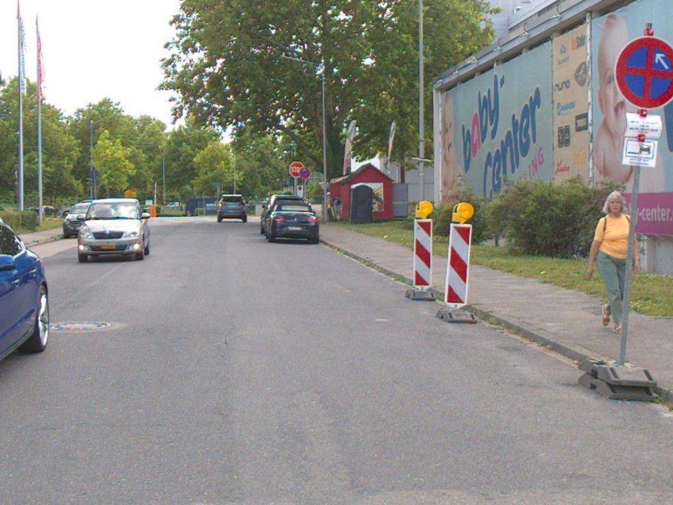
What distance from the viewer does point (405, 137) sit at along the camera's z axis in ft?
217

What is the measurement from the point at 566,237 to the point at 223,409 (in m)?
19.4

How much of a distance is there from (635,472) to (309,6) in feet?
188

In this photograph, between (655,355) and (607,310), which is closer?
(655,355)

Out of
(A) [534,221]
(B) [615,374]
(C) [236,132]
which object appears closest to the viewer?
(B) [615,374]

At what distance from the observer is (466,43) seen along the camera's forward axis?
6104 centimetres

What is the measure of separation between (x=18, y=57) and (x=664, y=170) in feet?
130

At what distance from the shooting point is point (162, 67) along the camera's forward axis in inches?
2785

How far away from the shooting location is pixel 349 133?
207 feet

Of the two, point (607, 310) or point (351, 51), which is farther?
point (351, 51)

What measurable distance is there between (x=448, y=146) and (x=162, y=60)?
2452 cm

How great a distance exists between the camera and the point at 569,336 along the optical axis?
12143 mm

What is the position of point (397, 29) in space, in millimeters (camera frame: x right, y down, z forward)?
(3432, -11831, 60049)

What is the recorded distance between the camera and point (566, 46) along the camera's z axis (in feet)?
115

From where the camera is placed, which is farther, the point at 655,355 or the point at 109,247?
the point at 109,247

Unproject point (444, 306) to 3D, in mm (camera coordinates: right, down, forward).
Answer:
(1470, 704, 14939)

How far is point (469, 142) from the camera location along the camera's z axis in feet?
160

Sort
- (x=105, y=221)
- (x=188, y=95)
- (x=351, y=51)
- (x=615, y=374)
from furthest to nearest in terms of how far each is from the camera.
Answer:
(x=188, y=95) > (x=351, y=51) > (x=105, y=221) > (x=615, y=374)

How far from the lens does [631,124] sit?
97.5 feet

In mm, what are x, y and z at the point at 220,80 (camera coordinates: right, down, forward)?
(-7005, -9924, 64743)

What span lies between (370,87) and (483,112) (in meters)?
16.5

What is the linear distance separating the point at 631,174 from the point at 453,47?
1242 inches

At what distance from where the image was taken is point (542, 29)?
36.5 m
